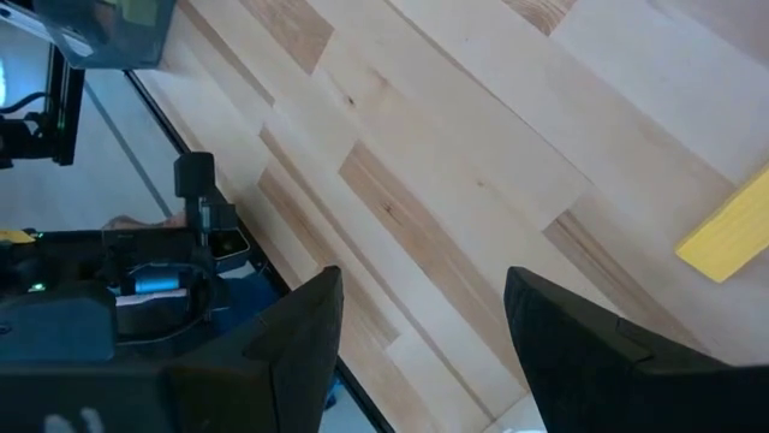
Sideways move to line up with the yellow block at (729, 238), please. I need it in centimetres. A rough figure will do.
right 16 centimetres
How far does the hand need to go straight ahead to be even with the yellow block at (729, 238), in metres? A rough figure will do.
0.08 metres
